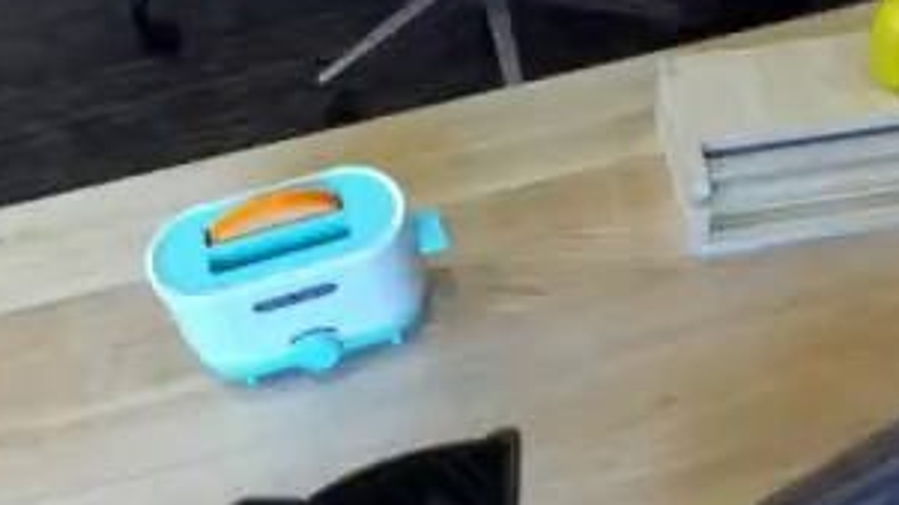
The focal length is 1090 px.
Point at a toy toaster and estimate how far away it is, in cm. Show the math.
Location: (285, 264)
Opposite edges: (171, 313), (442, 237)
Size in the image = sqrt((442 - 171)**2 + (313 - 237)**2) = 281 px
True size ~ 14.4 cm
Distance from the camera = focal length * true size / size in the image = 1090 * 14.4 / 281 = 55.9 cm
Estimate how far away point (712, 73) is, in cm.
64.2
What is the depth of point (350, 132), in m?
0.720
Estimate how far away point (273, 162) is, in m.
0.713
